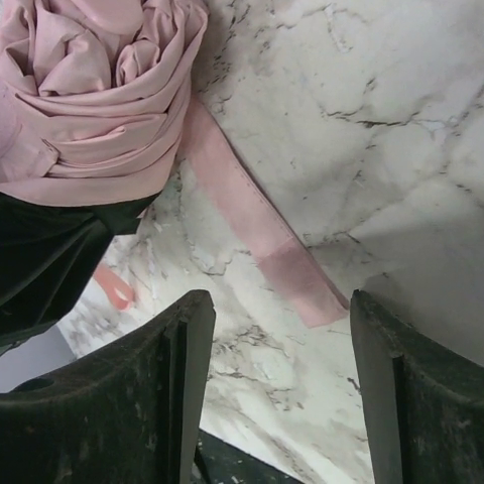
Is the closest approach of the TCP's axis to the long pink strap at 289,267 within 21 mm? yes
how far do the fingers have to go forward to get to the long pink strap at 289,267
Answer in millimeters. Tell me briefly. About 21 mm.
